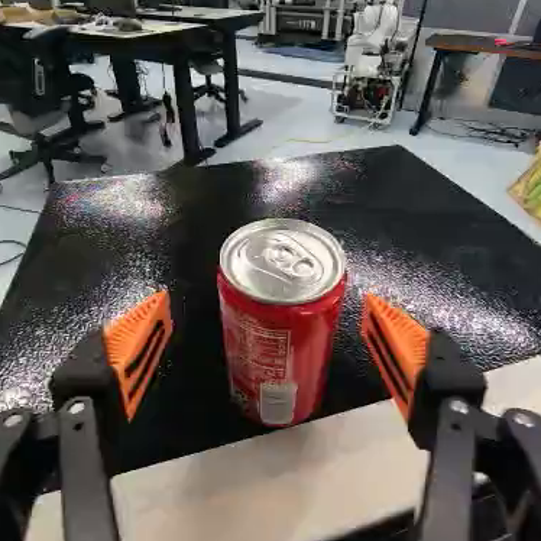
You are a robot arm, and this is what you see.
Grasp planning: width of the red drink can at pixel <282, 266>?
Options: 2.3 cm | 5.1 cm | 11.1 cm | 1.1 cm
5.1 cm
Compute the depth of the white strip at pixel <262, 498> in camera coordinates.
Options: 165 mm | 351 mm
165 mm
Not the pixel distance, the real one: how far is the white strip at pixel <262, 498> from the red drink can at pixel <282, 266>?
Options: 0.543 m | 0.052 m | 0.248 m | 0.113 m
0.113 m
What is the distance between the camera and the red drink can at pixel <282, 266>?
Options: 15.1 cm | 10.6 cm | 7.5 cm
15.1 cm
